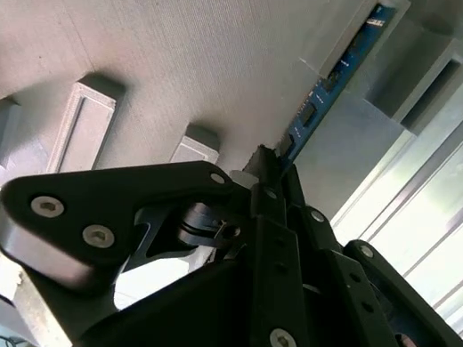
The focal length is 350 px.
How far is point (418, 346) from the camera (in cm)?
9.8
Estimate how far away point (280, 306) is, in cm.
7.5
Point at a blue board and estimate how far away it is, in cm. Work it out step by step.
Pixel: (328, 89)
Edges: (279, 159), (384, 6)
Size in pixels = √((384 - 279)² + (159 - 6)²) = 186 px
Real size ≈ 6.9 cm
Depth = focal length × real size / size in pixels = 350 × 6.9 / 186 = 13.0 cm
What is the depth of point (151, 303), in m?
0.07
